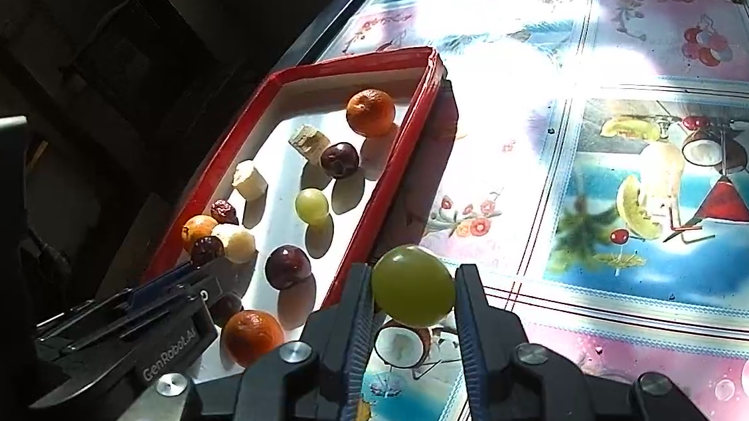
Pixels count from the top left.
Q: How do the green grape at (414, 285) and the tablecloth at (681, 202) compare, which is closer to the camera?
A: The green grape
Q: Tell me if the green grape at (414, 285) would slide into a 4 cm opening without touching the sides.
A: Yep
